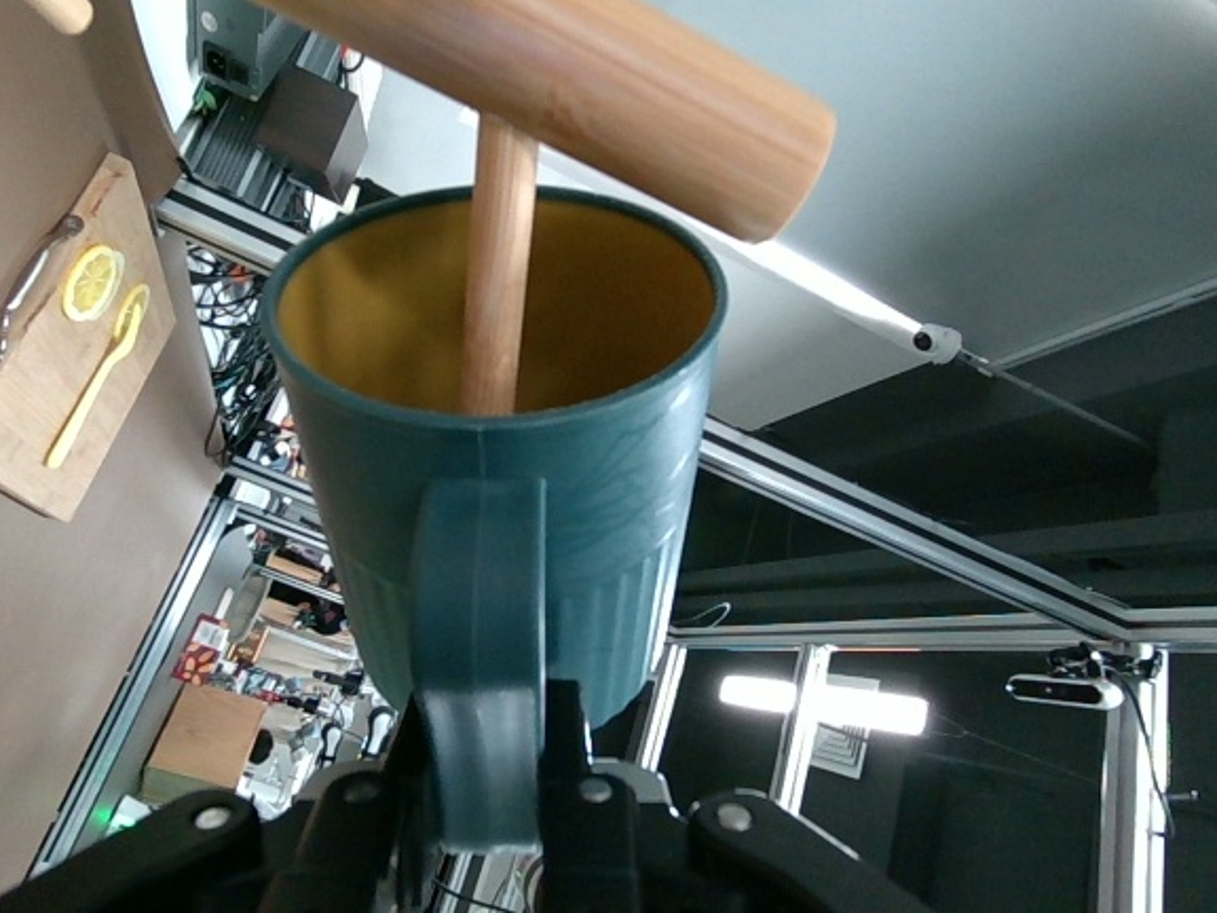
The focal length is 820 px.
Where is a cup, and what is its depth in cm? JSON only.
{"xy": [506, 548], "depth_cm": 11.0}
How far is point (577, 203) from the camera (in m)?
0.168
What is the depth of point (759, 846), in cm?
10.3
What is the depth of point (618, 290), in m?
0.171
